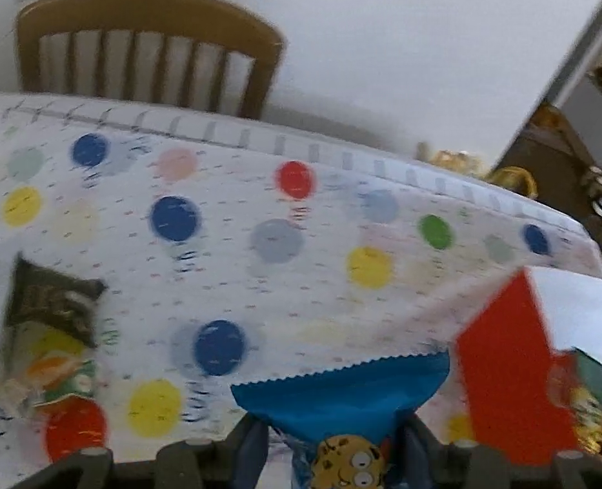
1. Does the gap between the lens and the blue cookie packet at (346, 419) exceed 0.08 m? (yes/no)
yes
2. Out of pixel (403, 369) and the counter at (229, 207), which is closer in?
Pretty sure it's pixel (403, 369).
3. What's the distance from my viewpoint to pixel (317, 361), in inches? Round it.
Somewhere near 14 in.
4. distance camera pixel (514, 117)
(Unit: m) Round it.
1.22 m.
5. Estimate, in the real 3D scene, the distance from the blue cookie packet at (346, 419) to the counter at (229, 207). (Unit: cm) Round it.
Estimated: 32 cm.
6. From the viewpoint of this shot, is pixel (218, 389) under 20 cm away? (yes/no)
no
